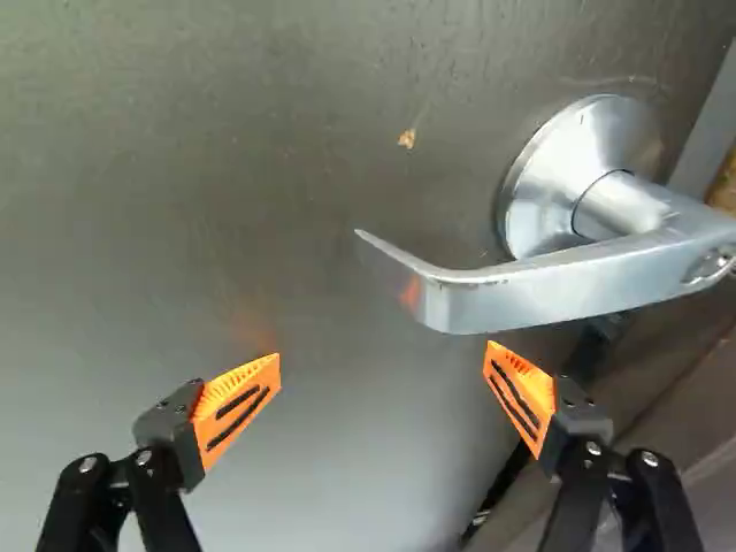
The additional distance from the camera to the surface at <577, 434>, beyond the surface at <593, 511>, is 2.4 cm.
The surface at <119, 500> sits 9.5 cm from the camera.
The 3D distance between the surface at <593, 511> and the surface at <577, 434> comes to 2.9 cm.
distance from the surface at <556, 423> to the surface at <119, 500> is roughly 17.0 cm
